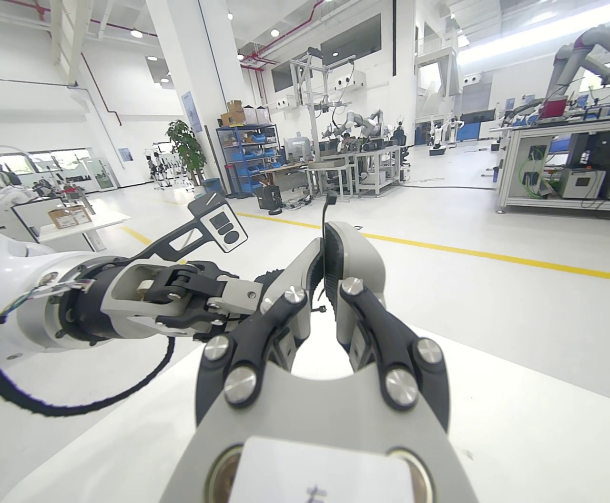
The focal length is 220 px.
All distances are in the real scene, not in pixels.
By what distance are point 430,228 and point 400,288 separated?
1.187 meters

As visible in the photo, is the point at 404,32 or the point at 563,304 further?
the point at 404,32

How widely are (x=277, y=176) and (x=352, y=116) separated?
188.4 cm

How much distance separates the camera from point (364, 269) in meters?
0.097

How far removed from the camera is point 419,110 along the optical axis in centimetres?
601.6

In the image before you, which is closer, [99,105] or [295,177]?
[295,177]

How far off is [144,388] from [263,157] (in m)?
5.046

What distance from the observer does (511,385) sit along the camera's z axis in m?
0.353

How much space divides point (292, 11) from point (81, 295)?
7.778 meters

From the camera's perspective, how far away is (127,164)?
19.862 ft

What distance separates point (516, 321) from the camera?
122.3 cm

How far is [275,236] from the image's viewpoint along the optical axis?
2847 millimetres

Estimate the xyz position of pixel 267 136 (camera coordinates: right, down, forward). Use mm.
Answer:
(-1338, -2360, 5066)

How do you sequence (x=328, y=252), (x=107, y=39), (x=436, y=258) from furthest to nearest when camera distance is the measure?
(x=107, y=39)
(x=436, y=258)
(x=328, y=252)

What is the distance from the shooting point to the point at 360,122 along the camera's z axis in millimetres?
3493

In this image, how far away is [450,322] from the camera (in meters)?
1.271

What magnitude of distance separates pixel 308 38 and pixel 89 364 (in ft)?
27.364

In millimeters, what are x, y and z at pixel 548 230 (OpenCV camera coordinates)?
(2179, -50, 2059)

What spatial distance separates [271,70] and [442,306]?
26.484 ft

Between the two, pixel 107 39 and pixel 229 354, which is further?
pixel 107 39

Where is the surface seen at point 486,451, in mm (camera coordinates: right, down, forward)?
(219, 291, 284)

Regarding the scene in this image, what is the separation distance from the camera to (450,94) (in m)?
5.626

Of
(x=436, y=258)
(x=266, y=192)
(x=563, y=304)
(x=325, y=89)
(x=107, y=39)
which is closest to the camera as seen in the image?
(x=563, y=304)
